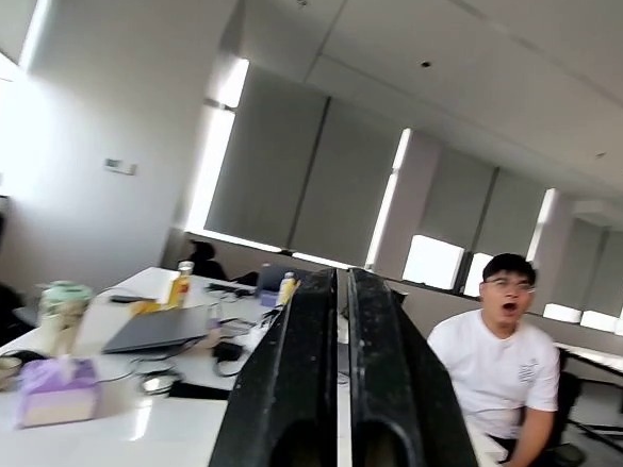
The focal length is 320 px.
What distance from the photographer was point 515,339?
3.756ft

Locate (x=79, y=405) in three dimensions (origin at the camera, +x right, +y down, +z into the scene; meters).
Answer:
(-0.372, 0.278, 0.527)

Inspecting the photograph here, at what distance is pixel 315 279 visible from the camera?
8.5cm

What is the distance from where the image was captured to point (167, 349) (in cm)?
87.1

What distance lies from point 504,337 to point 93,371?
1.249m

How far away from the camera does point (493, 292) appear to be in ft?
3.751

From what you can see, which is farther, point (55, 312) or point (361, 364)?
point (55, 312)

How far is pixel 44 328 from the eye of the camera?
70.6cm

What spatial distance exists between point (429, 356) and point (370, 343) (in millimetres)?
12

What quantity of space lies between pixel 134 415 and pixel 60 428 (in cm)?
10.7

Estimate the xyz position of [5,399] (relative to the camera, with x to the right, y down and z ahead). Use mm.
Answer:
(-499, 272, 538)

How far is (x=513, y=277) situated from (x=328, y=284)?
1.280m

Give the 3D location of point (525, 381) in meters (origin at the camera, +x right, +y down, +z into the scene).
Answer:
(0.787, 0.544, 1.109)

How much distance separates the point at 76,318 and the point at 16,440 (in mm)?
302

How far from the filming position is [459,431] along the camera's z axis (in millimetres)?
48

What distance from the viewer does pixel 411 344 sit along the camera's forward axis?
6.1 cm

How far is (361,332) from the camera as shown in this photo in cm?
6.4

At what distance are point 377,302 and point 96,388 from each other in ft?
2.133

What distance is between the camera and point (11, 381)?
0.564 metres
